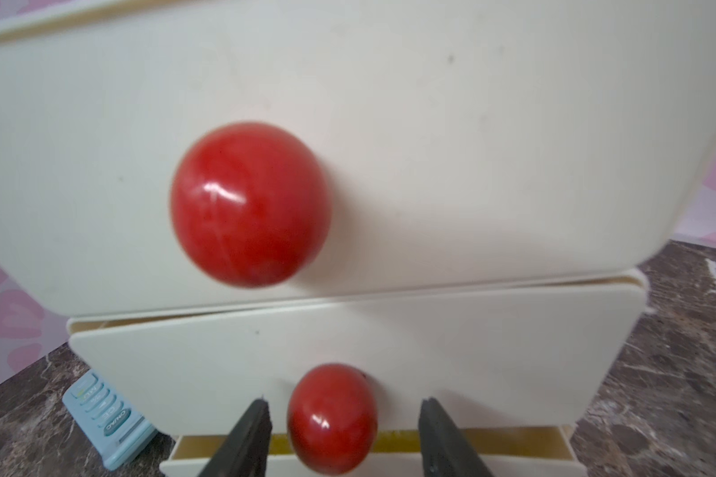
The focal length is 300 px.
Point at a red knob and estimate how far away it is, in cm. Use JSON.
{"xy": [331, 404], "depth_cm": 9.1}
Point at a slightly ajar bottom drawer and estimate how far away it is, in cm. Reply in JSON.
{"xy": [528, 456], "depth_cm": 11.7}
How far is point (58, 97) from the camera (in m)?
0.066
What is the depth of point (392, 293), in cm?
8.7
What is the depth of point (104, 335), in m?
0.104
